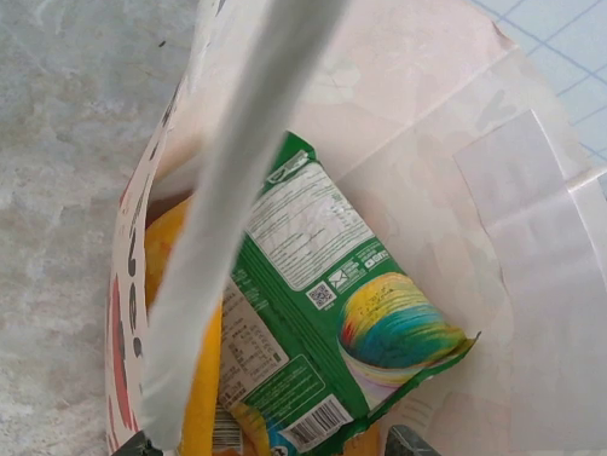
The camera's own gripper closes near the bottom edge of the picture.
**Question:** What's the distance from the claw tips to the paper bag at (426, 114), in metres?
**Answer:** Estimated at 0.190m.

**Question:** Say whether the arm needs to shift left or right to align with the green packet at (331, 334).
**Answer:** That's right.

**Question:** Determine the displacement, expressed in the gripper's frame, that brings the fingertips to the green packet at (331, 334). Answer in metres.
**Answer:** Shift 0.031m right, 0.058m down and 0.134m forward.

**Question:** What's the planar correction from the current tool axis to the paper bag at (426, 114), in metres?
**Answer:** It's 0.074m right and 0.043m up in the gripper's frame.

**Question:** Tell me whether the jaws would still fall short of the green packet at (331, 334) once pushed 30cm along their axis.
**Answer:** No

